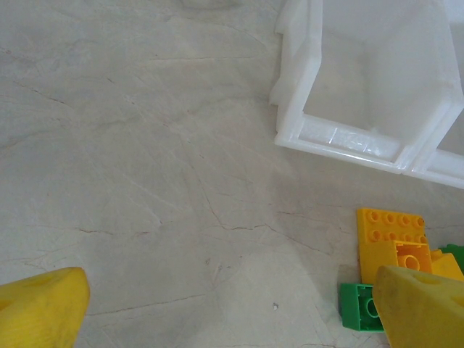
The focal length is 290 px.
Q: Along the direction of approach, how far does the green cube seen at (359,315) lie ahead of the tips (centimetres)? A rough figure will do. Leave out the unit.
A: 7
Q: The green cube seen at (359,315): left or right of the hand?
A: right
